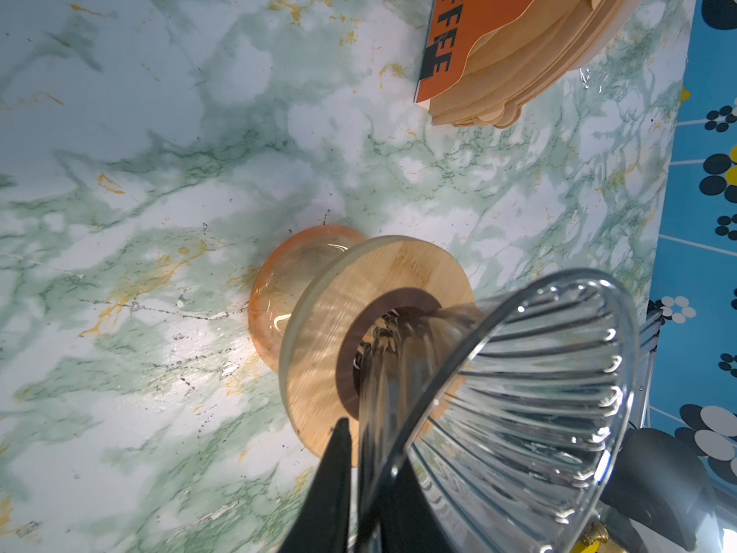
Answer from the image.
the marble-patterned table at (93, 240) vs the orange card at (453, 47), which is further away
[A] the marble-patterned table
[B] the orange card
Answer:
B
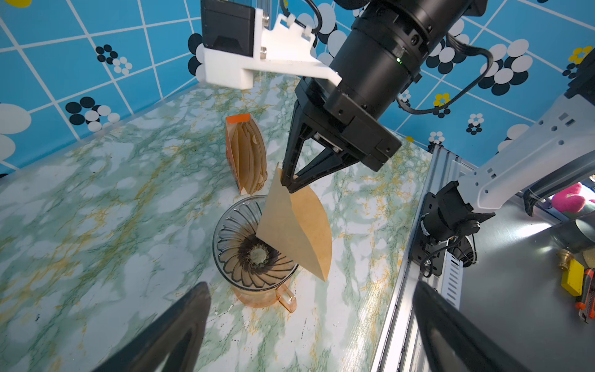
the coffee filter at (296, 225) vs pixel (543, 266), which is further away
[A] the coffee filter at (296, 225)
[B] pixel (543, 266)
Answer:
B
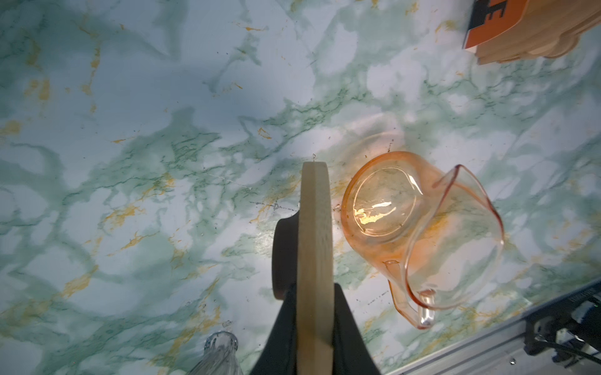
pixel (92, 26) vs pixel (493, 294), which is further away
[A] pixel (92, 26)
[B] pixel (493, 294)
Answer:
B
